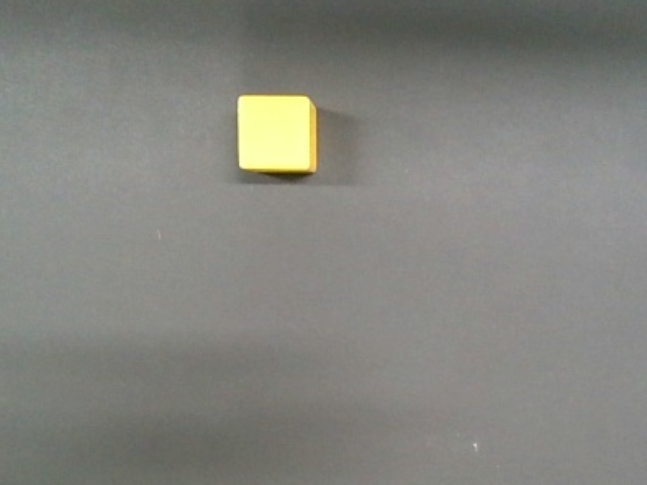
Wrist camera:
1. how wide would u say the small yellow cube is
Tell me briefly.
It measures about 2.1 inches.
